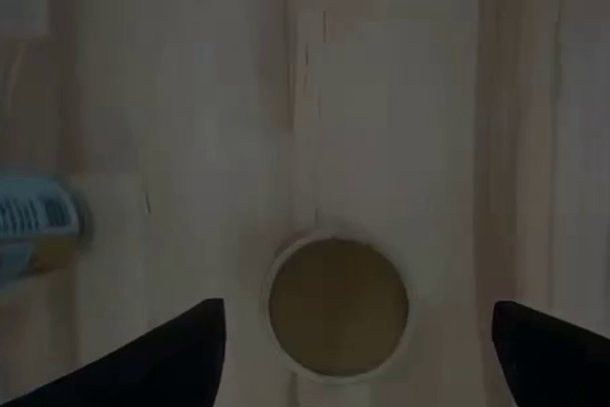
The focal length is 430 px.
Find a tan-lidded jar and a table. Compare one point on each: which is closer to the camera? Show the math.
Tan-lidded jar: at (339, 306), depth ~ 15.9 cm
Table: at (431, 134), depth ~ 26.4 cm
Compare the depths: 15.9 < 26.4
Answer: tan-lidded jar
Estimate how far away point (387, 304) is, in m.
0.159
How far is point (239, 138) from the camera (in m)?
0.259
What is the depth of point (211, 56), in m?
0.254
